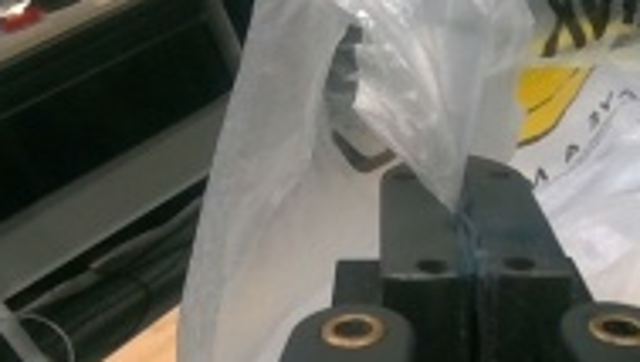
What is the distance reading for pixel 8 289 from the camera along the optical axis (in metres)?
1.61

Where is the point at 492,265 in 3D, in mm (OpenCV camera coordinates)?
(21, 10, 88)

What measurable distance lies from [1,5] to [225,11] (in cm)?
45.8

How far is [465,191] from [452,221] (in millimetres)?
14

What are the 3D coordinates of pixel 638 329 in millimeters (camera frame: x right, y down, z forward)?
(35, 16, 76)

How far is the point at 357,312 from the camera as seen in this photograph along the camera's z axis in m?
0.08

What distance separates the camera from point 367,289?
3.80 inches

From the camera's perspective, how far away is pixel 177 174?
1815 millimetres

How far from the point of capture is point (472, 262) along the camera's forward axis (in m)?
0.09

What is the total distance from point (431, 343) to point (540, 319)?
0.044ft

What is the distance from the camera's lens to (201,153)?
1841 millimetres

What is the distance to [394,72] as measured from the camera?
123 mm

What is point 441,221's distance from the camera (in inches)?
4.11

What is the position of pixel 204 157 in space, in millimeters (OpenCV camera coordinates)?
(-272, -52, 1849)

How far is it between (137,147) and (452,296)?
1.71m

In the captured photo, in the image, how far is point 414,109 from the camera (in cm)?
12.1
